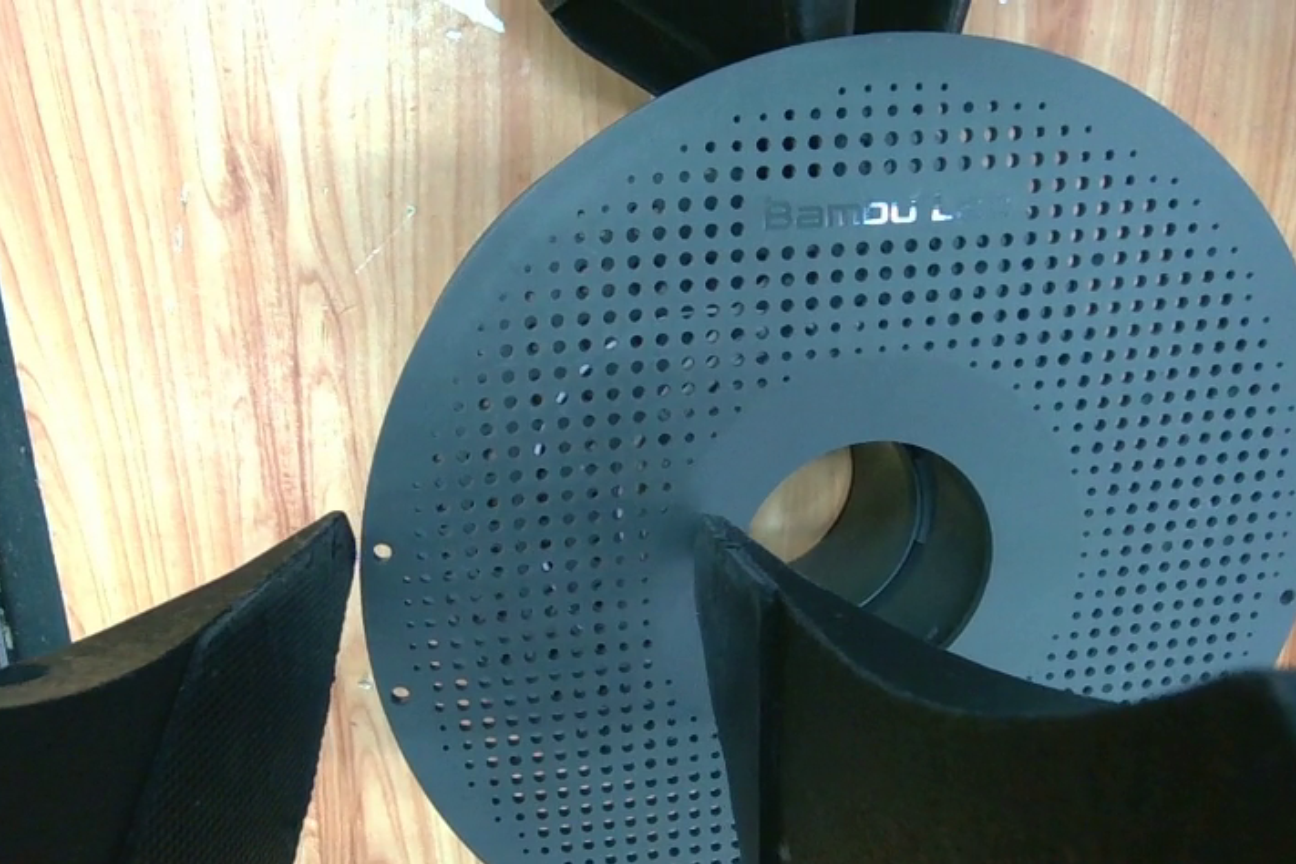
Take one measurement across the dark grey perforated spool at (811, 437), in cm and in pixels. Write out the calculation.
Real span ≈ 18.8 cm
Edge pixels: (364, 612), (1287, 253)
Span in the image = √((1287 - 364)² + (612 - 253)²) = 990 px
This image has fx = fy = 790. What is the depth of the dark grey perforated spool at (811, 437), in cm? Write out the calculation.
Distance = focal length × real span / span in the image = 790 × 18.8 / 990 = 15.0 cm
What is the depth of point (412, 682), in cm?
15.6
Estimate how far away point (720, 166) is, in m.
0.134
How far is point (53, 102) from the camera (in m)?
0.180
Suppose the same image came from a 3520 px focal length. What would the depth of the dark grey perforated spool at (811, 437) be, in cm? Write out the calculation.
Distance = focal length × real span / span in the image = 3520 × 18.8 / 990 = 66.8 cm
